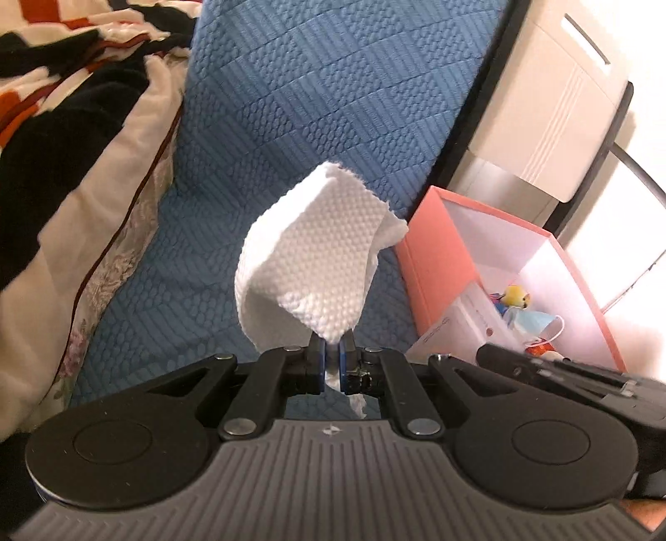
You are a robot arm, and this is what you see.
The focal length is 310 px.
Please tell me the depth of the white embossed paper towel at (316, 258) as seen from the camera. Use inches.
Roughly 5.1 inches
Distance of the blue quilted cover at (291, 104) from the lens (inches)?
Roughly 14.1 inches
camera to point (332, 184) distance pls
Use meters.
Roughly 0.131 meters
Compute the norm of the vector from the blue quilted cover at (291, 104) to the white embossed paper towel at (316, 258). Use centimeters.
Roughly 30.6 centimeters
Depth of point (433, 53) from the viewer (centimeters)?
Roughly 31.1 centimeters
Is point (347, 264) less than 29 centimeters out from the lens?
Yes
